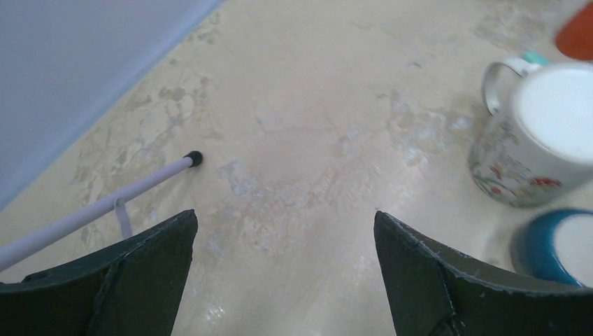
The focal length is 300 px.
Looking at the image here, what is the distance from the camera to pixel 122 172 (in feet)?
1.40

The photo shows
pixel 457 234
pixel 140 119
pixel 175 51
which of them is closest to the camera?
pixel 457 234

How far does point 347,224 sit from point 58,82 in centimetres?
46.6

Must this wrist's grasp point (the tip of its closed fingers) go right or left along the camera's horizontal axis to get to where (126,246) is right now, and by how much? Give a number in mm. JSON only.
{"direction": "left", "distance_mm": 50}

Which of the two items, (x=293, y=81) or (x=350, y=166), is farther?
(x=293, y=81)

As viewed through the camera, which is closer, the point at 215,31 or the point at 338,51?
the point at 338,51

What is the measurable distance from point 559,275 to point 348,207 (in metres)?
0.20

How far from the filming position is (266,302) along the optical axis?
0.32 metres

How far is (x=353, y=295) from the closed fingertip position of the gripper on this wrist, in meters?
0.21

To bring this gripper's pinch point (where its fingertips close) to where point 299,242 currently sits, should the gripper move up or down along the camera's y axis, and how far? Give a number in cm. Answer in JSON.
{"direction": "down", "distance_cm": 5.8}

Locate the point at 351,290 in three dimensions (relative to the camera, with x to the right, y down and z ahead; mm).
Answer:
(53, 126, 315)

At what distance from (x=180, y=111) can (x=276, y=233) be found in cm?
24.7

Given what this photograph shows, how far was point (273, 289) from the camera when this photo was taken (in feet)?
1.08

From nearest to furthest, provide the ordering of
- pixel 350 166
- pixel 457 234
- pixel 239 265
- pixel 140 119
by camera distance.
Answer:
pixel 457 234, pixel 239 265, pixel 350 166, pixel 140 119

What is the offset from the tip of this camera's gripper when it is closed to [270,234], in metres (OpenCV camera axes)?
(-0.028, 0.051, 0.207)

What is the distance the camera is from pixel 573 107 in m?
0.24

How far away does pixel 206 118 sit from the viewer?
442mm

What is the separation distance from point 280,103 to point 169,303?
1.143 feet

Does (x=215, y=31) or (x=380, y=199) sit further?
(x=215, y=31)

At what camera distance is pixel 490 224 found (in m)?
0.32

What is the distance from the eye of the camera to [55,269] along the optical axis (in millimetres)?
82

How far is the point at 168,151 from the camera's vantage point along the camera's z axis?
0.43 m

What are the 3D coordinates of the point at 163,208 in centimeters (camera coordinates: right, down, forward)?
(-18.1, 4.9, 39.3)

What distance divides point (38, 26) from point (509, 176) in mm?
591

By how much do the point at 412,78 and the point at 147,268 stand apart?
0.41m

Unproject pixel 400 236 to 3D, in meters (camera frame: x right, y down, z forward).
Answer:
(0.037, 0.024, 0.111)

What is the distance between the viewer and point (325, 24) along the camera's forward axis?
0.48 metres
